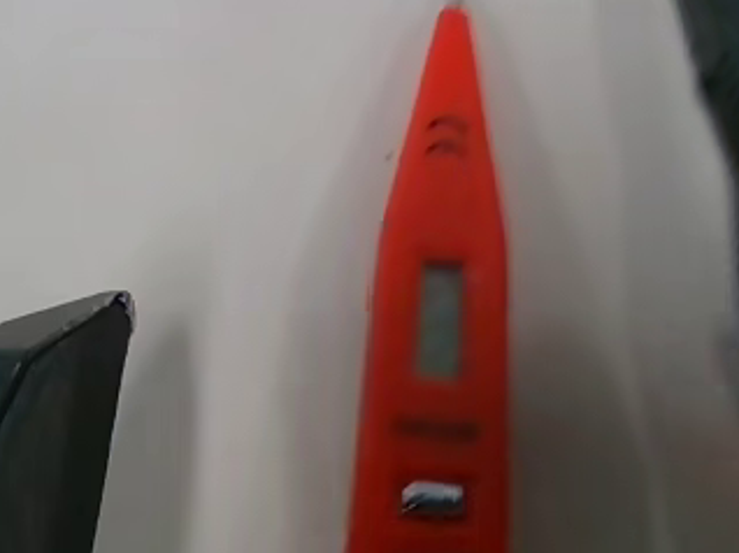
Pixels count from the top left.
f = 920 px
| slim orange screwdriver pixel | (428, 417) |
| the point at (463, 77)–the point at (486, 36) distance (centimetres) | 1.6 |
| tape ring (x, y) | no tape ring in view |
